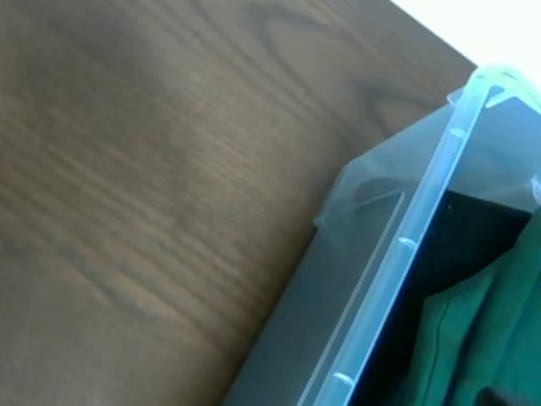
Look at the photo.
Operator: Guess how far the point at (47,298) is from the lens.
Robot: around 36 cm
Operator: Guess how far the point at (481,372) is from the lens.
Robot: around 31 cm
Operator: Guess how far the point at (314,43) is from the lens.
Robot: around 54 cm
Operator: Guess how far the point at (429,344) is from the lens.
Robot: around 32 cm
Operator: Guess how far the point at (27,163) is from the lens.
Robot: around 38 cm
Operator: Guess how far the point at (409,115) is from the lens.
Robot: around 57 cm
